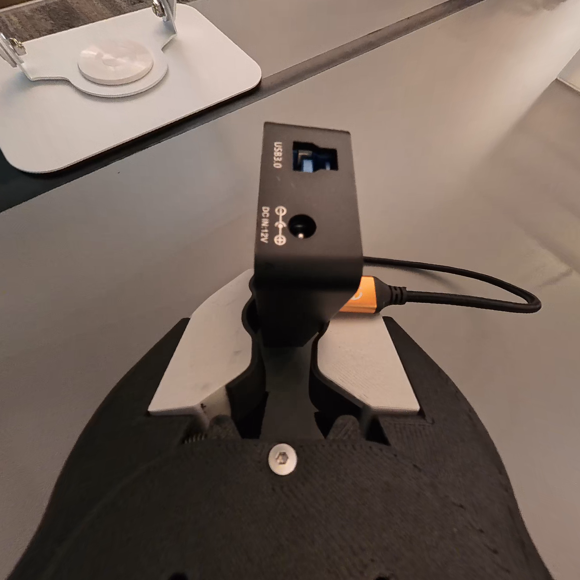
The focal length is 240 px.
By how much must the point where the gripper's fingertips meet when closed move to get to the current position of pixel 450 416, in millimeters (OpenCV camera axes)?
(41, 41, -83)

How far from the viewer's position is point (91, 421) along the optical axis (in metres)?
0.06

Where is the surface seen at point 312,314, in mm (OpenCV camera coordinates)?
(7, 7, 75)

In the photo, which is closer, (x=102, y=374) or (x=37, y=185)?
(x=102, y=374)

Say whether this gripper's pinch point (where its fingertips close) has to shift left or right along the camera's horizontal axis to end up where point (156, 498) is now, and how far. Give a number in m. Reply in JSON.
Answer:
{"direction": "left", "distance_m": 0.024}

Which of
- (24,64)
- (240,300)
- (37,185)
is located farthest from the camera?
(24,64)

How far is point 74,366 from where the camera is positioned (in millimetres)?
138

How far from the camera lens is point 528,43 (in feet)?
0.96

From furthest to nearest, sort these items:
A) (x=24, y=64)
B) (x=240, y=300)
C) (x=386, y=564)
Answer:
(x=24, y=64) → (x=240, y=300) → (x=386, y=564)

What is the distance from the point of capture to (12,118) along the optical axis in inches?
7.69

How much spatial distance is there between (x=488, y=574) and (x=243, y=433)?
115 millimetres

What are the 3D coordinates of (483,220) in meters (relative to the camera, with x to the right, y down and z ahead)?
(0.154, -0.055, 0.194)

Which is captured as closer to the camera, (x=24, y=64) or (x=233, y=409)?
(x=233, y=409)

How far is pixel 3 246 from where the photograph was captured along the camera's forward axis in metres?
0.16

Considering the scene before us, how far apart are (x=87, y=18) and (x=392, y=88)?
2.30 m

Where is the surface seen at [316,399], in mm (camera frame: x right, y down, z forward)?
(8, 34, 75)

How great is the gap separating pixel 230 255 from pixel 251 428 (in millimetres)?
108

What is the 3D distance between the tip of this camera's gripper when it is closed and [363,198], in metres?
0.10

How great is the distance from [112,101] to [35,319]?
190 millimetres

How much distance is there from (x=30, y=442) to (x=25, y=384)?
0.03 metres

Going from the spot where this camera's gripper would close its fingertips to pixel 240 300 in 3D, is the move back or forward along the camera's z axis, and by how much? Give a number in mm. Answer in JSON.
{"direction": "back", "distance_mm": 42}

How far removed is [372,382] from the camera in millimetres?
69

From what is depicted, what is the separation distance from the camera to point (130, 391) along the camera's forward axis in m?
0.07

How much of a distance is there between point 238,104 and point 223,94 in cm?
1.5

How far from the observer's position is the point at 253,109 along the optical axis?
0.22 m

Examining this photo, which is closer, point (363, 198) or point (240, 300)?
point (240, 300)

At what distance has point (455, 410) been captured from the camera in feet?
0.20
